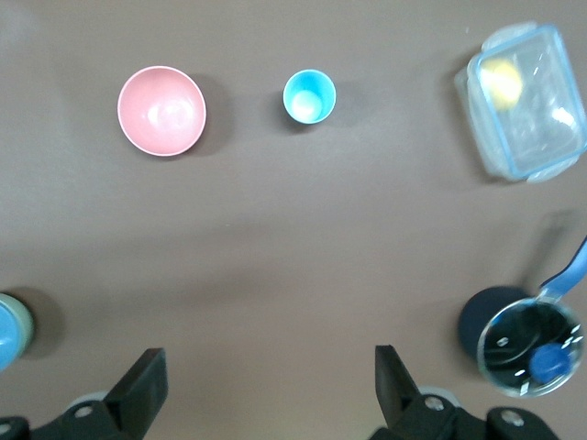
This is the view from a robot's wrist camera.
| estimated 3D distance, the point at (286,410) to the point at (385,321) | 0.255 m. |
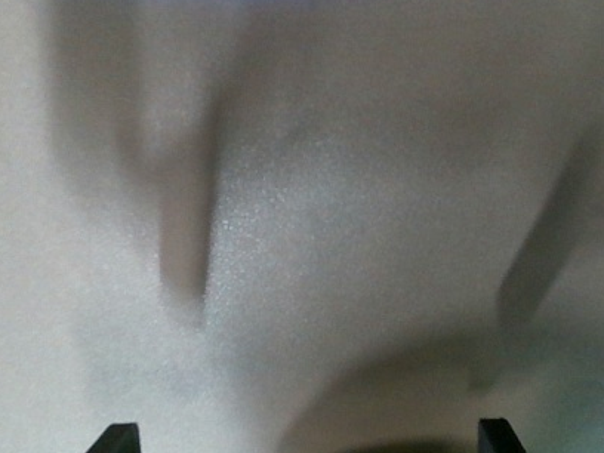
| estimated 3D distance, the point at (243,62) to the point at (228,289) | 0.061 m. |
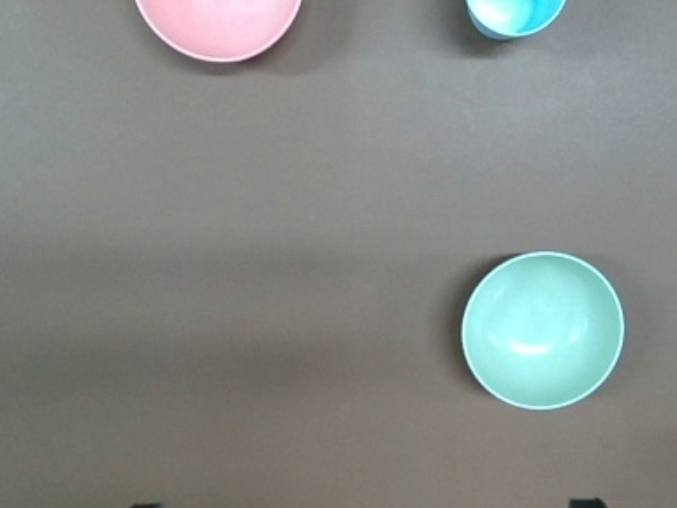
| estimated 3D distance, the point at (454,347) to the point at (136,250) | 0.298 m. |
